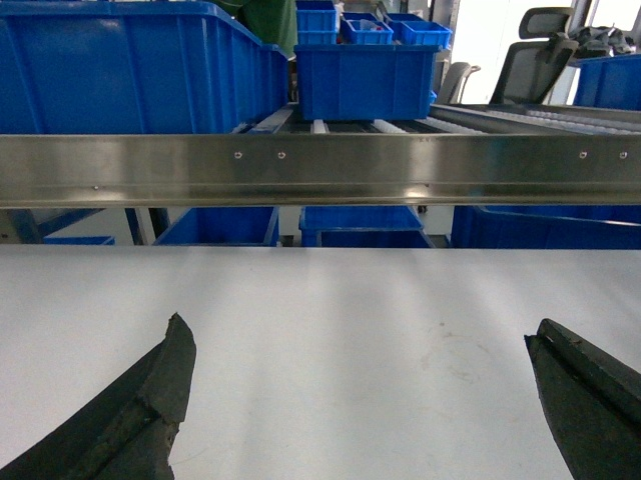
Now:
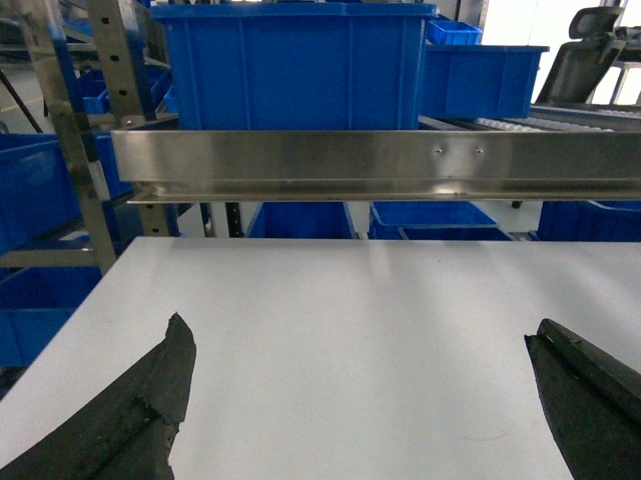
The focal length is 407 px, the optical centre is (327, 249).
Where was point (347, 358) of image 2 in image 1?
[81, 368]
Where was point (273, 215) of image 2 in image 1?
[208, 220]
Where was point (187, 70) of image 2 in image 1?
out of view
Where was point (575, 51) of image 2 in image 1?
[525, 51]
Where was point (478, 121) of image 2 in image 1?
[373, 122]
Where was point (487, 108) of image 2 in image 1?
[383, 109]
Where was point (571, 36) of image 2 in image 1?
[521, 36]
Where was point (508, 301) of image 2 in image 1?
[296, 310]
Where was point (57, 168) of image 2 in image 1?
out of view
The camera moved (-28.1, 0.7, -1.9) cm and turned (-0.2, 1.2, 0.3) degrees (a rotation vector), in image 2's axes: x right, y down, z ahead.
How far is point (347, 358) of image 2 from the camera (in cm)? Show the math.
Match in image 1: (81, 368)
Lens distortion: small
Corrected for the turn = (81, 368) rotated by (0.2, -1.2, -0.3) degrees = (70, 369)
Parallax in x = 70 − 347 = -277 px
Pixels from centre = 70 − 327 = -257 px
Depth = (focal length × move right − pixels from centre × move ahead) ÷ parallax = (407 × (-28.1) − (-257) × (-1.9)) ÷ (-277) = (-11436.7 − 488.3) ÷ (-277) = -11925 ÷ (-277) = 43.1 cm
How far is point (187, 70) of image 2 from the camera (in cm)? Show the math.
Match in image 1: out of view, so can't triangulate
Depth by eye ≈ 53.4 cm
